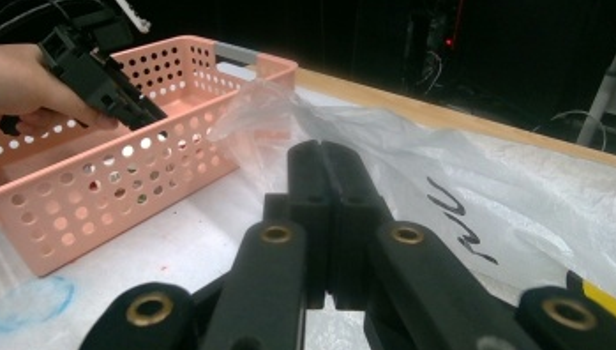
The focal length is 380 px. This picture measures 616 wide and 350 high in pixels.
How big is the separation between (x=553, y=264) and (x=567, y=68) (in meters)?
1.46

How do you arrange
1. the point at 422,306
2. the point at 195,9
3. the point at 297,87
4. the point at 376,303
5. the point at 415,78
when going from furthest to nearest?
the point at 415,78, the point at 195,9, the point at 297,87, the point at 376,303, the point at 422,306

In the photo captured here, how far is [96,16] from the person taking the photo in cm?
31.1

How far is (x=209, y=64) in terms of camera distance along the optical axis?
48.5cm

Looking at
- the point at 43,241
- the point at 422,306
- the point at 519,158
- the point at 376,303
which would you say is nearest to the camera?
the point at 422,306

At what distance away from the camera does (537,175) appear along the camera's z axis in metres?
0.34

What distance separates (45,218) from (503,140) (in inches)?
16.63

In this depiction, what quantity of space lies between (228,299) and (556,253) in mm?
274

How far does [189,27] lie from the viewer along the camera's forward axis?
138.5 centimetres

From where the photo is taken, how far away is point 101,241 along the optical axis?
28.6 centimetres

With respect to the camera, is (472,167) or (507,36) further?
(507,36)

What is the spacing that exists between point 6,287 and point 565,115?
5.541ft

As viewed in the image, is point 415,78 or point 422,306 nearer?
point 422,306

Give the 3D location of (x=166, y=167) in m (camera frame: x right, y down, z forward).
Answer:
(-0.116, -0.007, 0.308)

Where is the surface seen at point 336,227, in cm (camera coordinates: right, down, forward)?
(0.6, 1.1, 8.2)

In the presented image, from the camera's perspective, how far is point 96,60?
313 millimetres

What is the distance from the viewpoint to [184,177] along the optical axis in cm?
32.4

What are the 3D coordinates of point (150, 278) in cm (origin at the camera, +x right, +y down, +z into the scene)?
(-11.0, 7.2, 26.4)

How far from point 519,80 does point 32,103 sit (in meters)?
1.71

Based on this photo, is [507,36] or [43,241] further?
[507,36]

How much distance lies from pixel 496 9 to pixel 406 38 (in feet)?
1.31

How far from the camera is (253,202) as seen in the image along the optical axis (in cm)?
33.0

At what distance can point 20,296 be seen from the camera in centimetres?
25.2
